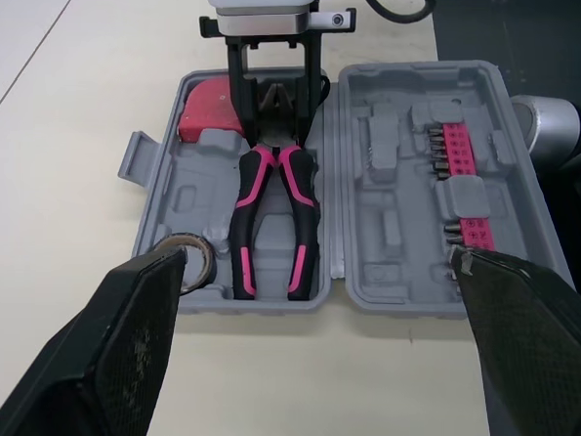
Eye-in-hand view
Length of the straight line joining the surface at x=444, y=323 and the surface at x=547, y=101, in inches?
Approximately 10.1 inches
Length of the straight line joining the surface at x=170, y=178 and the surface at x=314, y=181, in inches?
Approximately 4.0 inches
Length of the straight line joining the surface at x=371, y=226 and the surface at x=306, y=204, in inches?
Approximately 1.7 inches
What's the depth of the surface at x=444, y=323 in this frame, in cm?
Approximately 21.5 centimetres
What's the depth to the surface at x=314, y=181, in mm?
Approximately 250 millimetres
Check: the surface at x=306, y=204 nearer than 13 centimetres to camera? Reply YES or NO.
NO
